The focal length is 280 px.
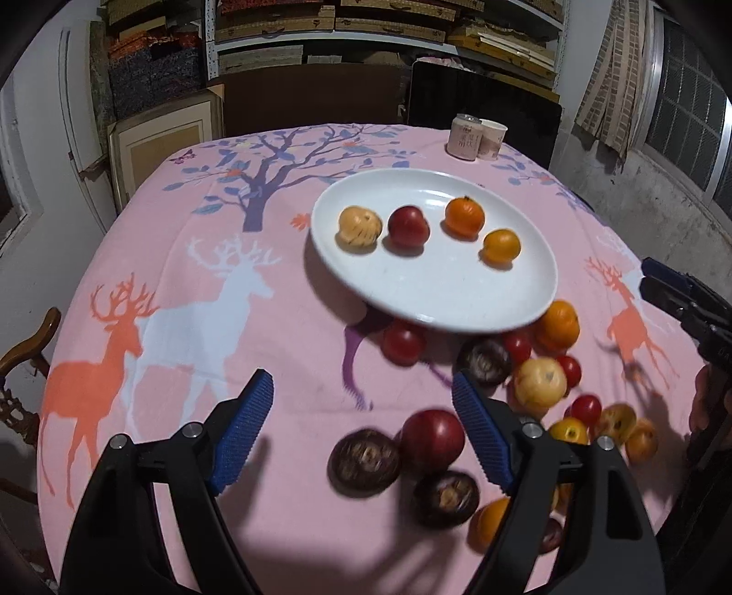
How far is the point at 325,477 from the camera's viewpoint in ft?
0.474

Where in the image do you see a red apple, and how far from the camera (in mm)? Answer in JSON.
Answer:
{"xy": [408, 226], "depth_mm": 241}

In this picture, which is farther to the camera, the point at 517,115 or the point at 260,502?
the point at 517,115

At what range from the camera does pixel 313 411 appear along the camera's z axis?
0.566ft

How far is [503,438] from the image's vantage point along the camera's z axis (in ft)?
0.226

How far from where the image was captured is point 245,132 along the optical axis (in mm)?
1050

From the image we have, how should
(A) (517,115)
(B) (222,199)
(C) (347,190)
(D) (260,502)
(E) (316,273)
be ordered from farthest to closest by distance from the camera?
(A) (517,115) → (B) (222,199) → (C) (347,190) → (E) (316,273) → (D) (260,502)

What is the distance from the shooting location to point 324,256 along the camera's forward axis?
0.214 meters

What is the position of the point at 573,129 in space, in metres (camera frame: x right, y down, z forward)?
(1.297, -1.054, 1.100)

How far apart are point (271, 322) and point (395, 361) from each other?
100 millimetres

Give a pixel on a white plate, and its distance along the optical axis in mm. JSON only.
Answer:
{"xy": [435, 301], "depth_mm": 231}

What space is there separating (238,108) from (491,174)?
1140 millimetres

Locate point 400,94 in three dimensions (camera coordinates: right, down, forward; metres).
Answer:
(0.186, -0.998, 1.076)

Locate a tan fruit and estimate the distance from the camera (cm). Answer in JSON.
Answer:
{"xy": [359, 224], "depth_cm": 24.3}

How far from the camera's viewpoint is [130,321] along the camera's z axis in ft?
0.630

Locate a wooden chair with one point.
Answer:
(23, 347)

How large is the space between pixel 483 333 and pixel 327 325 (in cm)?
11.9

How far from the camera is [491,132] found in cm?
45.9

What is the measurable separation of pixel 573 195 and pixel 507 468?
0.632 meters

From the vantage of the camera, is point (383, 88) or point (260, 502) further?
point (383, 88)

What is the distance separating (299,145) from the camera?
47.3 cm
